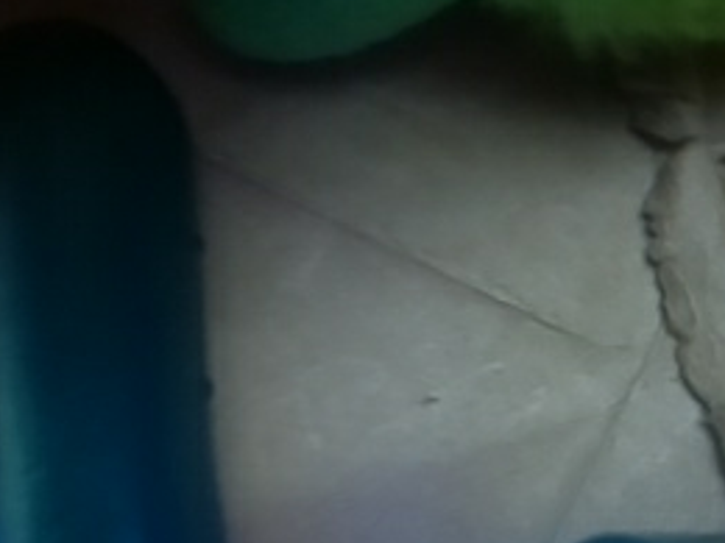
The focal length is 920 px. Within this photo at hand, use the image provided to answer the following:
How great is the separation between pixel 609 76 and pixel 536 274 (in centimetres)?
2.1

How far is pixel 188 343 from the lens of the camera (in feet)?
0.264

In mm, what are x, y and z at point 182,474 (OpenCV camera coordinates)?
(-15, 17, 76)

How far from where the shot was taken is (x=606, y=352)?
95 mm

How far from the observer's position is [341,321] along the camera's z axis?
0.306 feet

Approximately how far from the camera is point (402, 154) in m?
0.096

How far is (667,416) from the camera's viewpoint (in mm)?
94

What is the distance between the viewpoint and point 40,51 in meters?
0.077

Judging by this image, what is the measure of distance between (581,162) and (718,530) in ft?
0.123

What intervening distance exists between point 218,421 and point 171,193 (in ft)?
0.080

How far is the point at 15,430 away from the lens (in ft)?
0.230

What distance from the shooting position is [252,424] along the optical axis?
9.1 centimetres

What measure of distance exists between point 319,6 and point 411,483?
4.6 centimetres

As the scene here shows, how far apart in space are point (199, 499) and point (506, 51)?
0.178 feet

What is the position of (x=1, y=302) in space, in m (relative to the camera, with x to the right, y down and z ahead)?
(-0.029, 0.002, 0.071)

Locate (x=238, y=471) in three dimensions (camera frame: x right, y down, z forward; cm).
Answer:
(-1.2, 2.0, 9.0)

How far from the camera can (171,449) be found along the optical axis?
2.98 inches

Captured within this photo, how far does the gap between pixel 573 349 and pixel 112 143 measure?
0.049 meters
